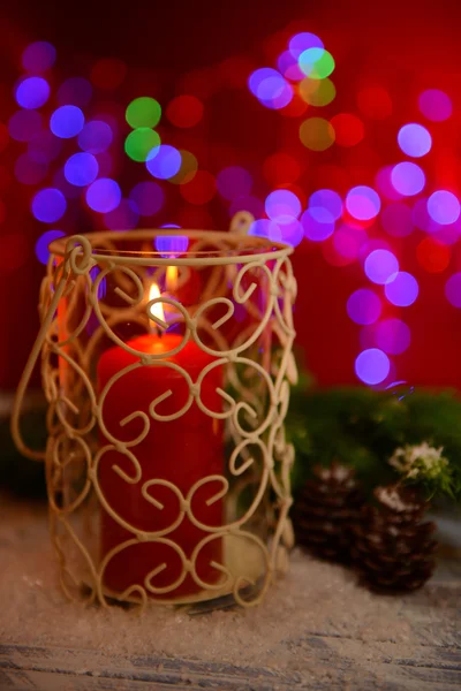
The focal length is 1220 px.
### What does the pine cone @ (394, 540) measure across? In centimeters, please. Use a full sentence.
A grasp on the pine cone @ (394, 540) requires a jaw opening of about 3.5 centimeters.

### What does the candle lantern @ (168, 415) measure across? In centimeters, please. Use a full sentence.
A grasp on the candle lantern @ (168, 415) requires a jaw opening of about 11.6 centimeters.

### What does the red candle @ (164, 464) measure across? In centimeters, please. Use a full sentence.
A grasp on the red candle @ (164, 464) requires a jaw opening of about 5.1 centimeters.

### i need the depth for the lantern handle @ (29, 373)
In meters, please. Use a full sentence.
The camera is separated from the lantern handle @ (29, 373) by 0.495 meters.

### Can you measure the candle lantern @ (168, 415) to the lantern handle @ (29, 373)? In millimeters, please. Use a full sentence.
The actual distance between the candle lantern @ (168, 415) and the lantern handle @ (29, 373) is close to 60 millimeters.

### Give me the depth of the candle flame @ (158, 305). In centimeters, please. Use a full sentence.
From the lens, the candle flame @ (158, 305) is about 49.9 centimeters away.

